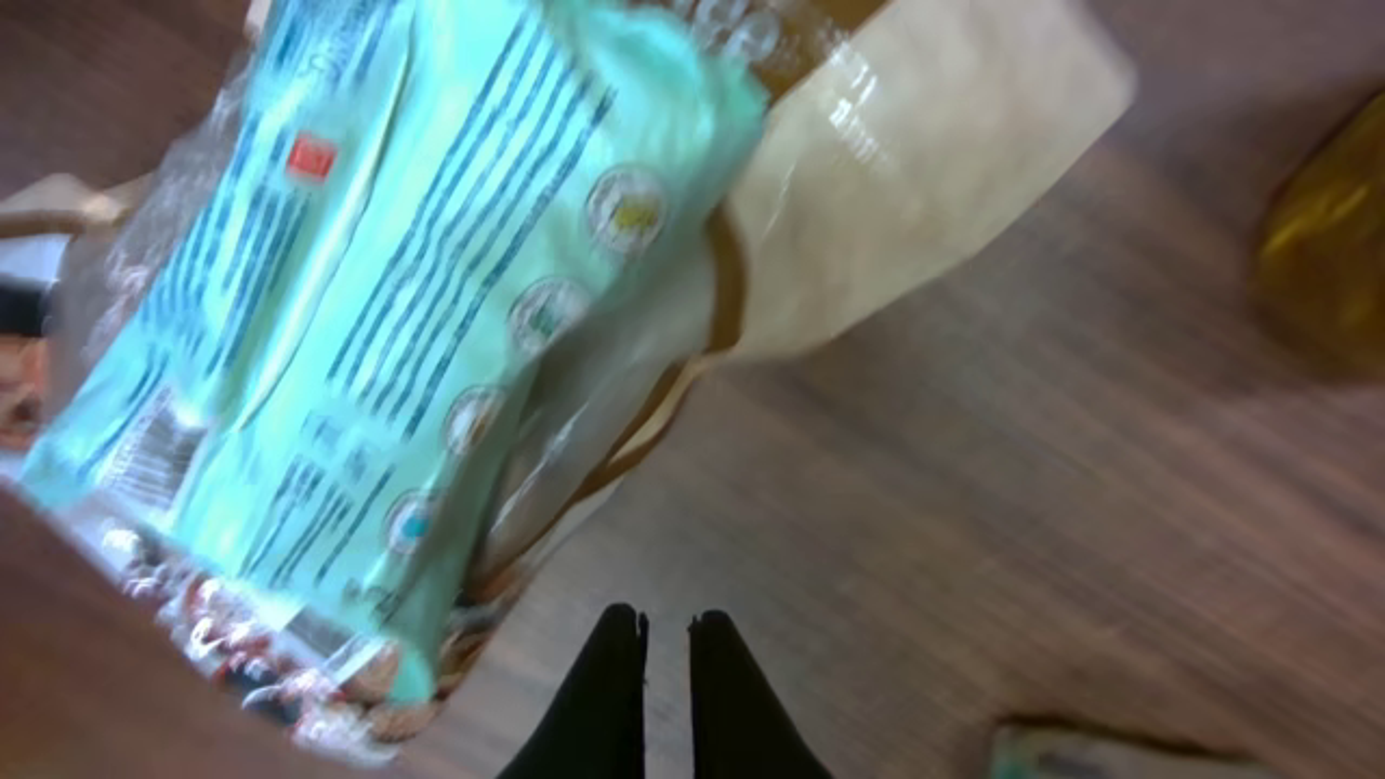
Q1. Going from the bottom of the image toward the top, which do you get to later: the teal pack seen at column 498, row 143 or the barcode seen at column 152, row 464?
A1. the teal pack

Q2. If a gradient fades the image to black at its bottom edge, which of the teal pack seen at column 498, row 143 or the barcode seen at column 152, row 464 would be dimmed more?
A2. the barcode

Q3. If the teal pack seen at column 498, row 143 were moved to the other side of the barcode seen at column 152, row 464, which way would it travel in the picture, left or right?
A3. left

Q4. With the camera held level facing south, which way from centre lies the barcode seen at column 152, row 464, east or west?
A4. east

